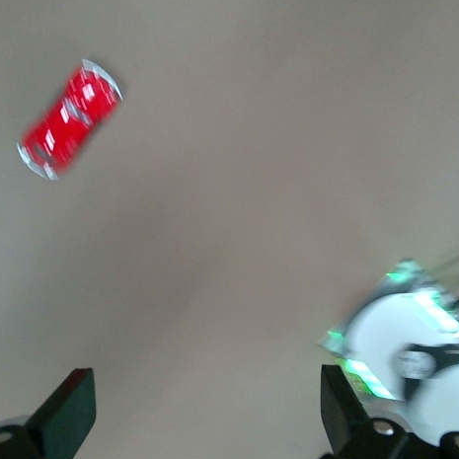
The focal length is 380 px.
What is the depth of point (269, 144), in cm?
44.1
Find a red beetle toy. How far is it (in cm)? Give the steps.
Location: (51, 143)
Endpoints: (31, 169), (107, 74)
Apparent span = √((107 − 31)² + (169 − 74)²) = 122 px
Physical span ≈ 12.1 cm
Depth = focal length × physical span ÷ apparent span = 380 × 12.1 ÷ 122 = 37.7 cm
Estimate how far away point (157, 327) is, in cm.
50.2
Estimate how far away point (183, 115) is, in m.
0.401
